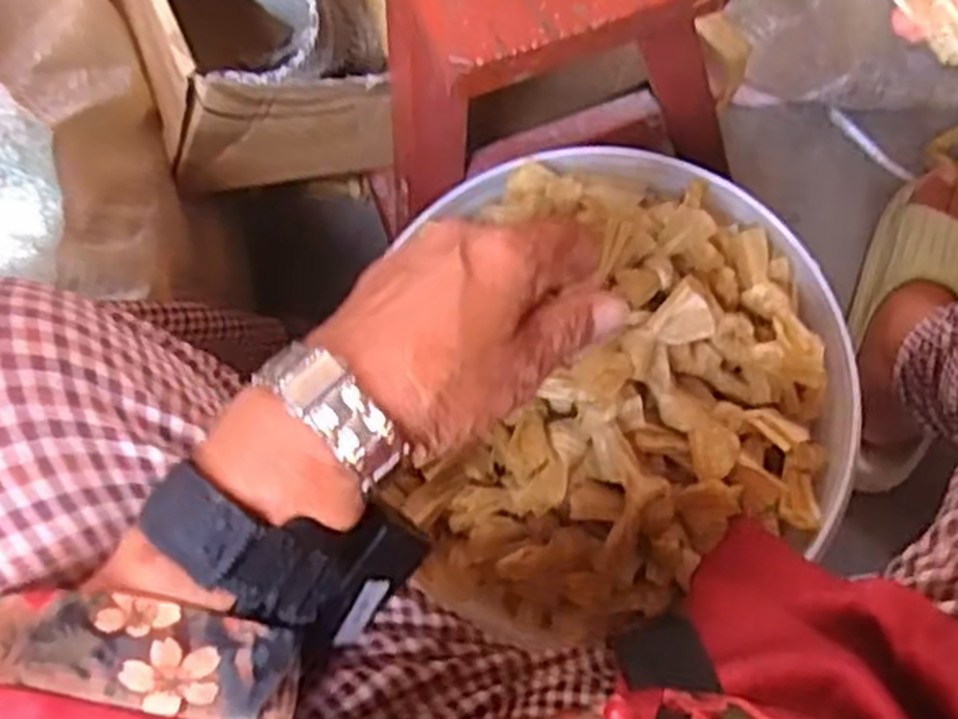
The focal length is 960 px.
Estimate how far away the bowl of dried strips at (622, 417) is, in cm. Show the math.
Opposite edges: (592, 149), (592, 646)
True size ~ 24.1 cm
Size in pixels = 646 - 149 = 497 px
Depth = focal length * true size / size in pixels = 960 * 24.1 / 497 = 46.6 cm
